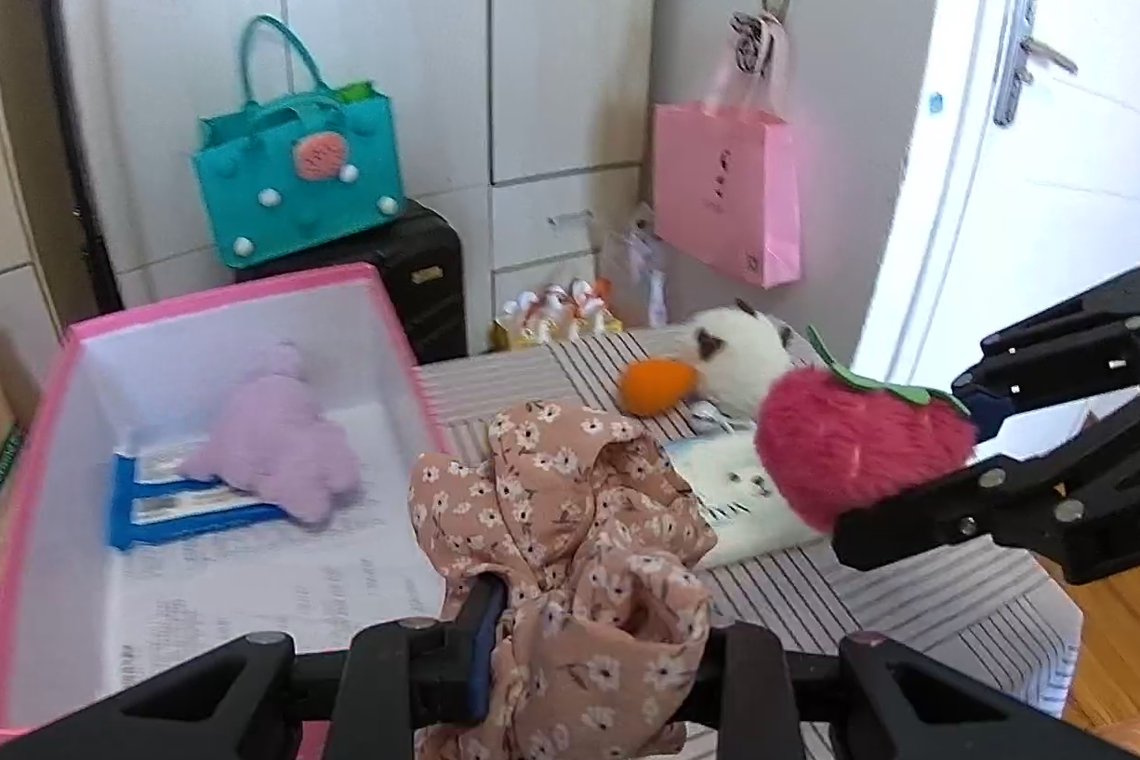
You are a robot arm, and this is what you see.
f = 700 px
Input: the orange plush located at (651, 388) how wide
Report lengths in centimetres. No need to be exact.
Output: 5 centimetres
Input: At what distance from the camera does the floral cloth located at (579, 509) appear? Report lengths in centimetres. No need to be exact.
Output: 14 centimetres
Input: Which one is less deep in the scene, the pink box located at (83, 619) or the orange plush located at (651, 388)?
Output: The pink box
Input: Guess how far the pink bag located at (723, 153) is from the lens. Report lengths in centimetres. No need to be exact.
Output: 100 centimetres
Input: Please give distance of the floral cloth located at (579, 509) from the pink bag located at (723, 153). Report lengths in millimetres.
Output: 996 millimetres
